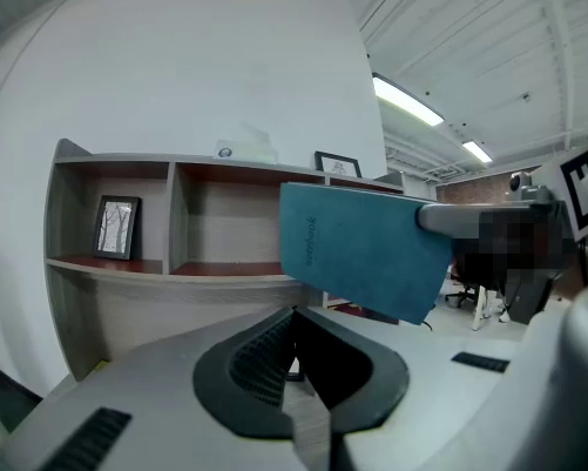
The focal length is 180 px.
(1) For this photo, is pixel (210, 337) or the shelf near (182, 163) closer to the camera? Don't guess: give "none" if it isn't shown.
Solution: Pixel (210, 337)
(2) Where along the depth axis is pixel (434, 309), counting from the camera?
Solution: 214.5 centimetres
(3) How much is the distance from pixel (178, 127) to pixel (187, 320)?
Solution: 50.6 centimetres
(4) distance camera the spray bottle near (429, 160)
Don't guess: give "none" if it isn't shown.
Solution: none
